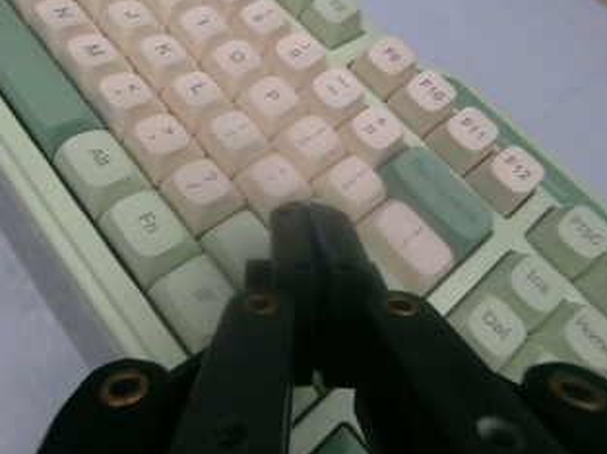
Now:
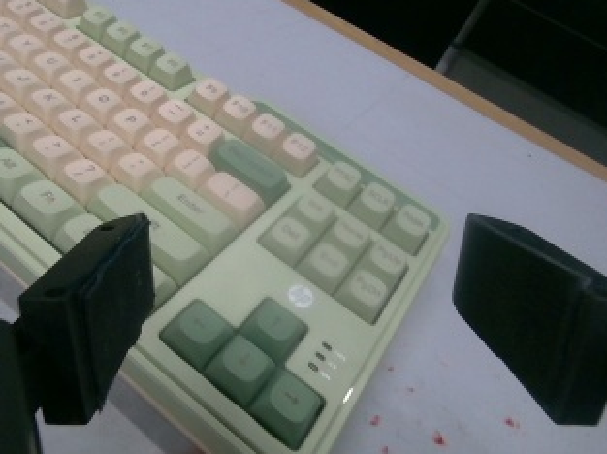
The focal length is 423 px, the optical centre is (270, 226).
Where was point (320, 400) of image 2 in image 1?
out of view
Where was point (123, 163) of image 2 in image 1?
[257, 173]
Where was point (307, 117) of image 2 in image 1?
[494, 93]
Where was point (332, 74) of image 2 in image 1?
[531, 27]
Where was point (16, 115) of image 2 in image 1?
[117, 76]
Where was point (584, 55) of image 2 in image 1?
out of view
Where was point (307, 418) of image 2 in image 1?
out of view
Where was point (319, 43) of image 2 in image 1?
out of view
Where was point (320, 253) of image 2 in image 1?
hidden
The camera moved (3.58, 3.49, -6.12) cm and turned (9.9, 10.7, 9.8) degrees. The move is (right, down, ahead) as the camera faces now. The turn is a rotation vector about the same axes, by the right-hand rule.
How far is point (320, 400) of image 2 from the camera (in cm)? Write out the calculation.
Same point in image 1: out of view, so can't triangulate
Estimated depth ≈ 14.2 cm
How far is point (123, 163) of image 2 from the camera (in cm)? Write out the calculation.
Same point in image 1: (257, 173)
Lens distortion: small
Without the rotation = (257, 173) rotated by (-9.9, -10.7, -9.8) degrees = (174, 256)
Shift in y = 256 − 163 = 93 px
Pixels from centre = 256 − 226 = 30 px
Depth = (focal length × move down − pixels from centre × move ahead) ÷ shift = (423 × 3.49 − 30 × (-6.12)) ÷ 93 = (1476.27 − (-183.6)) ÷ 93 = 1659.87 ÷ 93 = 17.8 cm
